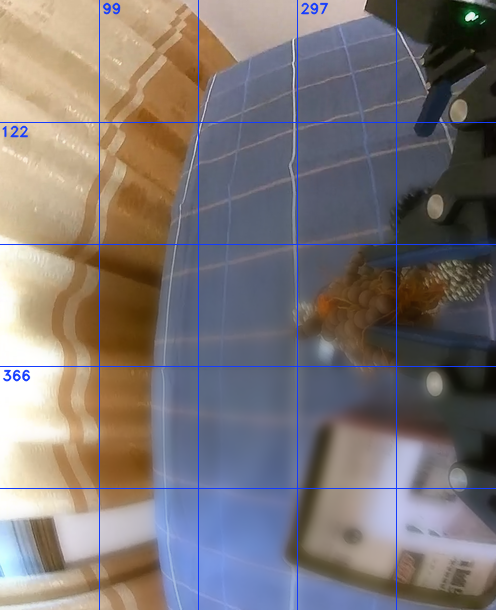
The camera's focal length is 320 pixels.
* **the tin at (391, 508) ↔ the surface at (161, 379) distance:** 12 in
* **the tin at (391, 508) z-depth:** 9 in
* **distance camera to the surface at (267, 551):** 11 in
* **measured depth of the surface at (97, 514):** 25 in
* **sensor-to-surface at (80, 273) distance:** 25 in
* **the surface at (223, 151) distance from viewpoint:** 17 in
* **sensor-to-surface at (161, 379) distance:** 16 in
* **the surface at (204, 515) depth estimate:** 13 in
